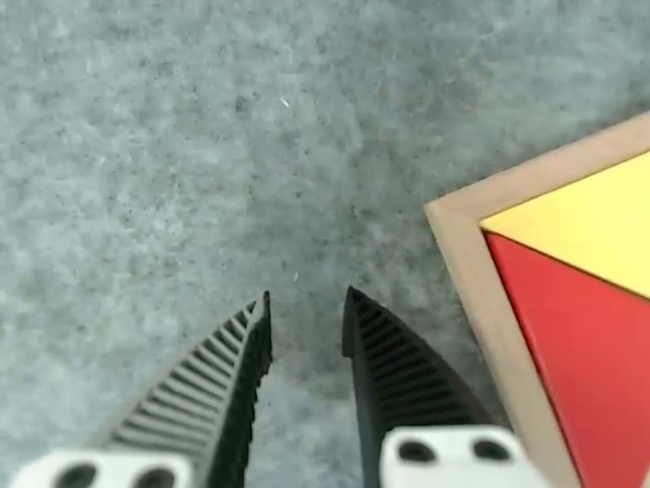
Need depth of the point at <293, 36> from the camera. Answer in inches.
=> Roughly 5.0 inches
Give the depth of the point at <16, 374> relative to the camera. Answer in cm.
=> Roughly 12.5 centimetres
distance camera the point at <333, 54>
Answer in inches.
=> Roughly 5.0 inches
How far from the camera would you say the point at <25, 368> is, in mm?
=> Roughly 126 millimetres
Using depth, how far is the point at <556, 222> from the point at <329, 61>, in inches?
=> Roughly 2.9 inches
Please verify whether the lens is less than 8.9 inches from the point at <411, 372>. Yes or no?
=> Yes
